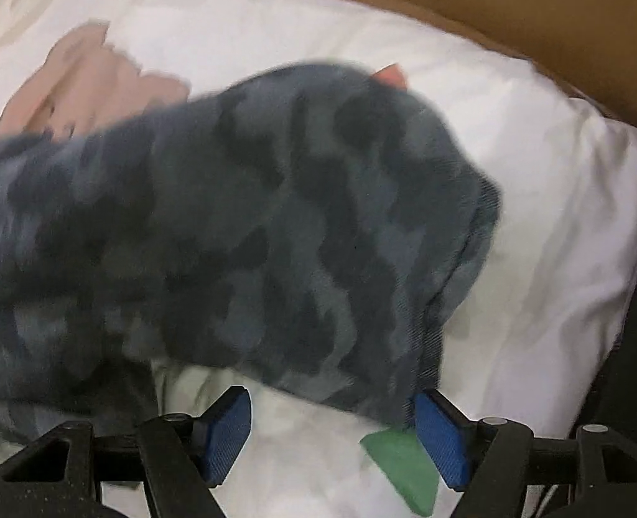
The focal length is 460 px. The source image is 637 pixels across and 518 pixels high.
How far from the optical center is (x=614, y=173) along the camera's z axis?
24.5 cm

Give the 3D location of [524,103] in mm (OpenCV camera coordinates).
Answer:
(138, -107, 275)

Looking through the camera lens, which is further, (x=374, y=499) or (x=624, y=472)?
(x=374, y=499)

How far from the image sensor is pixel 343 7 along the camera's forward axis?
1.102 feet

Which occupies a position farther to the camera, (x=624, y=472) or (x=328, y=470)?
(x=328, y=470)

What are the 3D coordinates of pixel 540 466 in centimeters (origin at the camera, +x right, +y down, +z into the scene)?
(4.3, 4.0, 7.5)

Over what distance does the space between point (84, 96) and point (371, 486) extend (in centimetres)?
34.7

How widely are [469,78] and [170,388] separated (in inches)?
10.83

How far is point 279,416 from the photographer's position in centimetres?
22.5

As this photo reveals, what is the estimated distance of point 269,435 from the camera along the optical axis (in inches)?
8.74

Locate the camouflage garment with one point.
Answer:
(198,240)

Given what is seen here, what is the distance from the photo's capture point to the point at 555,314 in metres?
0.22

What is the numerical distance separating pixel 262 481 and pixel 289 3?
1.154ft

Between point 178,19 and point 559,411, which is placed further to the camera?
point 178,19

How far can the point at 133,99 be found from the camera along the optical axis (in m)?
0.32

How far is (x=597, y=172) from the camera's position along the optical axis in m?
0.25

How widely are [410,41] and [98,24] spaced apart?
0.28m

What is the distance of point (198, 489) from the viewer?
64mm
